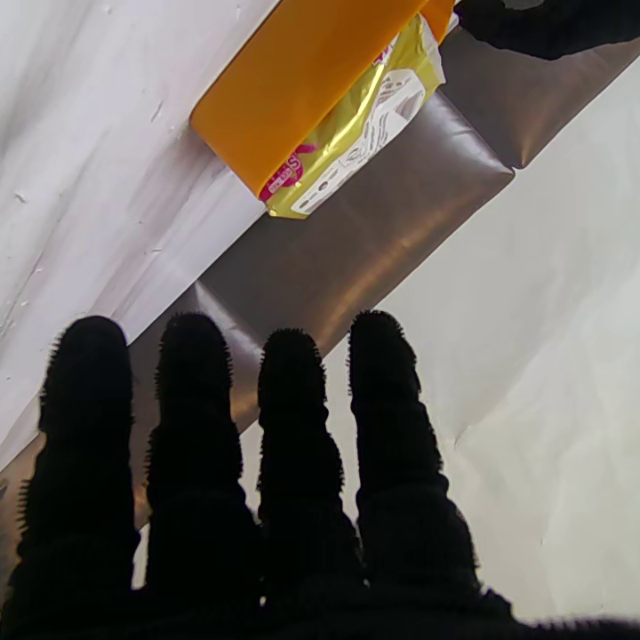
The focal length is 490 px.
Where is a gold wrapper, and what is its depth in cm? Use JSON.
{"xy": [377, 108], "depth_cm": 28.2}
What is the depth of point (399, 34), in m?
0.259
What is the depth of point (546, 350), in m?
0.606
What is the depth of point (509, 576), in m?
0.579
